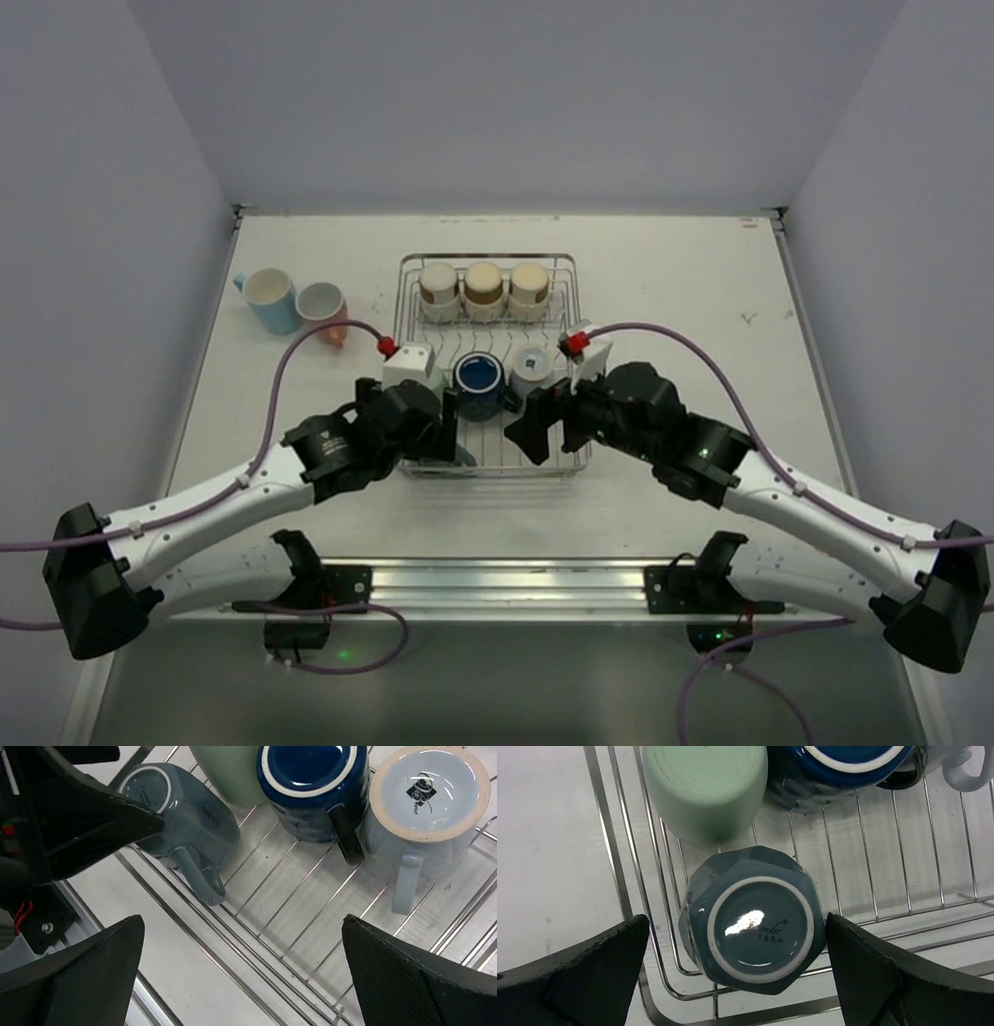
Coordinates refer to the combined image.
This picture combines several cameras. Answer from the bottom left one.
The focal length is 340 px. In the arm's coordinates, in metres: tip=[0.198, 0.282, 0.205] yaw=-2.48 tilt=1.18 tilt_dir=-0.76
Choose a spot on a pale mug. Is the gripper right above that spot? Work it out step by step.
Pale mug: pixel (427, 794)
Going straight down, the gripper lands at: (308, 945)
Gap right in the picture ≈ 0.096 m
Gap up in the picture ≈ 0.082 m
Picture right, in the arm's axes = (cos(yaw), sin(yaw)) = (cos(-2.48), sin(-2.48)) = (-0.789, -0.614)
Picture up, in the arm's axes = (-sin(yaw), cos(yaw)) = (0.614, -0.789)
Move = gap right × picture right + gap up × picture up = 0.096 × (-0.789, -0.614) + 0.082 × (0.614, -0.789) = (-0.025, -0.124) m
Target = tip + move = (0.198, 0.282) + (-0.025, -0.124) = (0.173, 0.158) m
Length of the move = √((-0.025)² + (-0.124)²) = 0.126 m
Lined up (within 0.02 m)? 0.126 ≥ 0.02, so no
